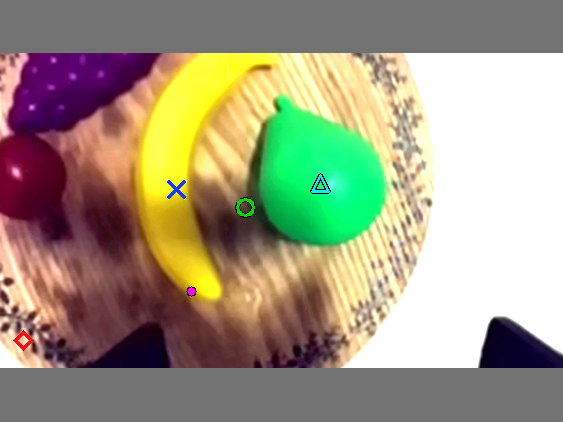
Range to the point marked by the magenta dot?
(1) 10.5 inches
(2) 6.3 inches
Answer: (1) 10.5 inches
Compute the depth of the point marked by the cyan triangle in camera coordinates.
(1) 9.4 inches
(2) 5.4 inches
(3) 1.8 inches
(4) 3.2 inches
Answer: (1) 9.4 inches
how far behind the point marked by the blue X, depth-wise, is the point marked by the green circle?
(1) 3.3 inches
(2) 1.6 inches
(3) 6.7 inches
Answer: (2) 1.6 inches
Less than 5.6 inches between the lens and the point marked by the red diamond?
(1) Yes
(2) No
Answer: (2) No
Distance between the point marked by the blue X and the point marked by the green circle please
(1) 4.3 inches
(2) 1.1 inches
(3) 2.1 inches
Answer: (3) 2.1 inches
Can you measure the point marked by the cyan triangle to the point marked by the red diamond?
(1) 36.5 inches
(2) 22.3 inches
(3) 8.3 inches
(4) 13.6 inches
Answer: (3) 8.3 inches
